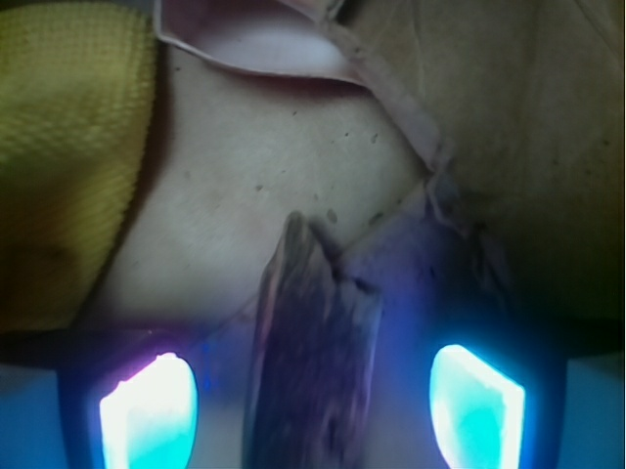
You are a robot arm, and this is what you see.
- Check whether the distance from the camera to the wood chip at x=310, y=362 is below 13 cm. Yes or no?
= Yes.
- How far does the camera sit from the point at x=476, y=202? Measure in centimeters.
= 6.5
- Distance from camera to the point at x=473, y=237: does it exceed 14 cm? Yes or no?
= No.
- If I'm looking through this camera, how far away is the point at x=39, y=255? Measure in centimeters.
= 6.6
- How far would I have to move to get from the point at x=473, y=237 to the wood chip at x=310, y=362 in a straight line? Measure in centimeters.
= 4.3
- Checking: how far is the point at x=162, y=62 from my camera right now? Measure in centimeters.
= 7.1
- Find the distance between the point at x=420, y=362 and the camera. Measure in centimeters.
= 7.0
